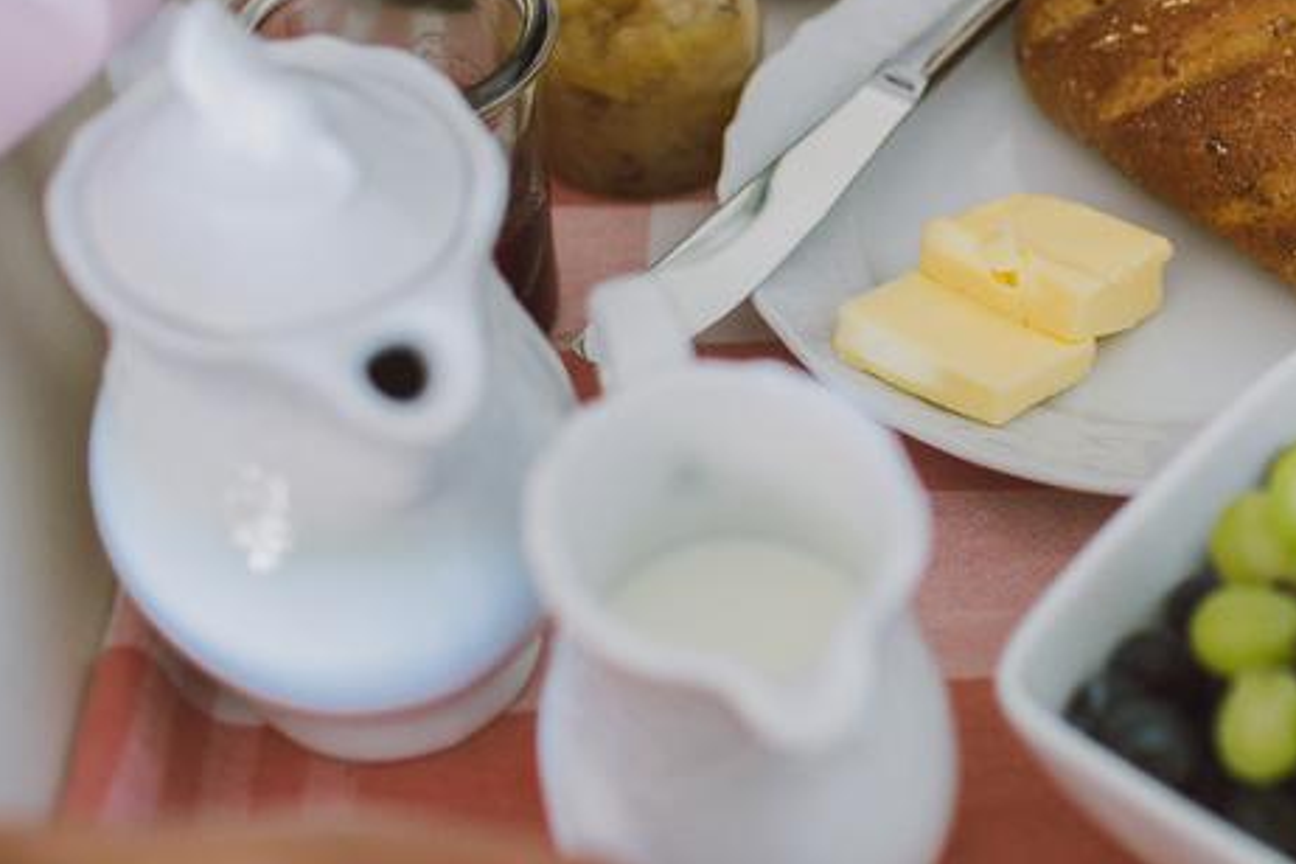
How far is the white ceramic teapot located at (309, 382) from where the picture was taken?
57.0cm.
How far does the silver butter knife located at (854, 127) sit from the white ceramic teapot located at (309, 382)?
20.8cm.
